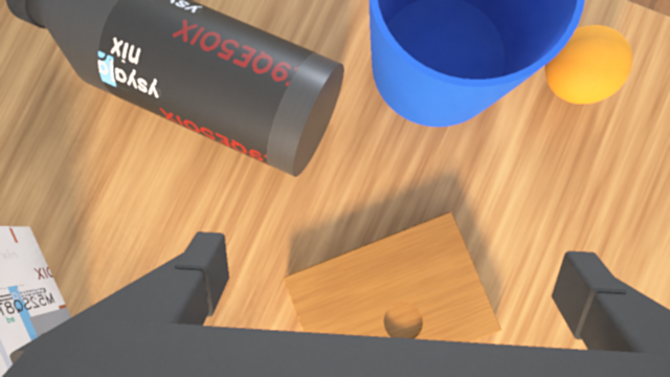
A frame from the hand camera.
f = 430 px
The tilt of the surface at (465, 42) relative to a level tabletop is 0°.
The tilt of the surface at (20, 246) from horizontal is 90°.
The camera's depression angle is 84°.
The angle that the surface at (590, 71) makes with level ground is 36°.
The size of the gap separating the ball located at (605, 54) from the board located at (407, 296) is 9.1 cm.
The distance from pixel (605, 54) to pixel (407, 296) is 16.5 cm.
